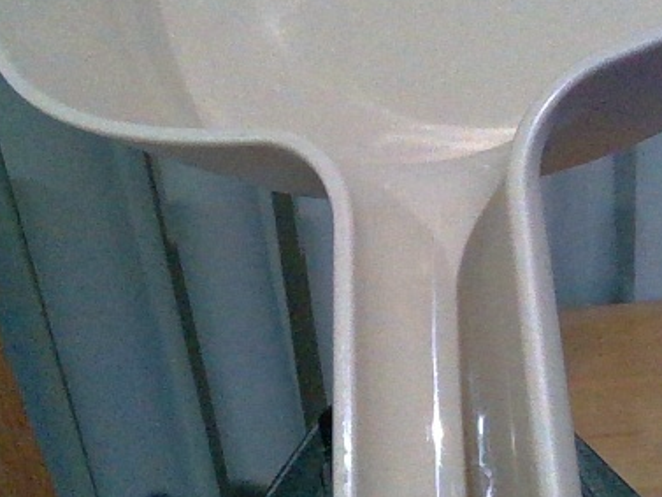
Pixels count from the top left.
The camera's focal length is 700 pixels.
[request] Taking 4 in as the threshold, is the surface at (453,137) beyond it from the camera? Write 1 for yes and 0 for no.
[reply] 1
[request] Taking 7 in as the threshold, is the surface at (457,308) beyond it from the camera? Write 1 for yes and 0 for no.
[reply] 0
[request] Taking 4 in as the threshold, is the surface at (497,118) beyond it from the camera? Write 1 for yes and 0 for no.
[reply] 1
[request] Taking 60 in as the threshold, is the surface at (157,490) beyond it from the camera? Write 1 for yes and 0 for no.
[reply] 0
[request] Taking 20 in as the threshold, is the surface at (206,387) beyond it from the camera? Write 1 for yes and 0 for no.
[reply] 1
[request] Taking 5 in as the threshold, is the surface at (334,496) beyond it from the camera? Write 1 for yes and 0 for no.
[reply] 0
